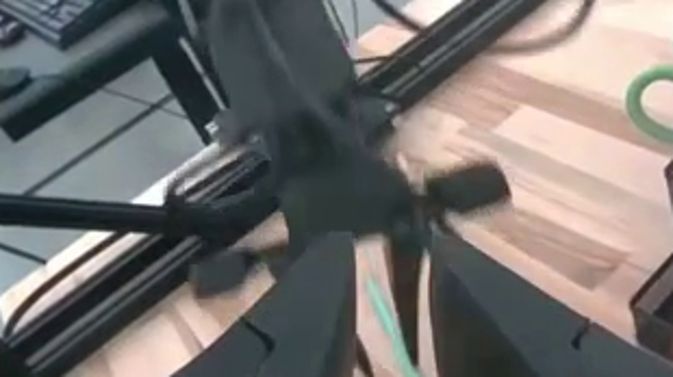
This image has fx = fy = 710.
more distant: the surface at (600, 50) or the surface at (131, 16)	The surface at (131, 16).
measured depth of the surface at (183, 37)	1069 millimetres.
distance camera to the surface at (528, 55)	701 millimetres.
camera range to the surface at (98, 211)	581 millimetres.
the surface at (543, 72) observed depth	670 millimetres.
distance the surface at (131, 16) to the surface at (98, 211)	578 millimetres.
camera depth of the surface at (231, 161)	751 millimetres.
